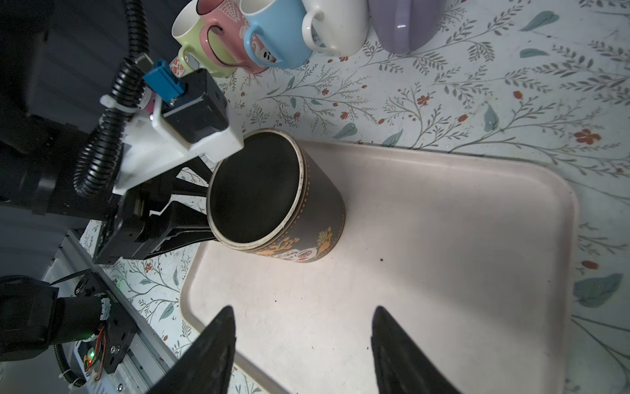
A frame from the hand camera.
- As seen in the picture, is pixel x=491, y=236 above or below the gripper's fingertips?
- Above
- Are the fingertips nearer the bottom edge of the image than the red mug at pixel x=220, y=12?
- Yes
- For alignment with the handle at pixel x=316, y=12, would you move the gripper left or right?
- Right
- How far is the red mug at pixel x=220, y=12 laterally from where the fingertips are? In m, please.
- 0.115m left
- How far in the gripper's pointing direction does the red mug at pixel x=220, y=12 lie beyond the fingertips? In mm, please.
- 332mm
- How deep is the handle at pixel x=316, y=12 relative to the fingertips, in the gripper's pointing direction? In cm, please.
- 26.0cm
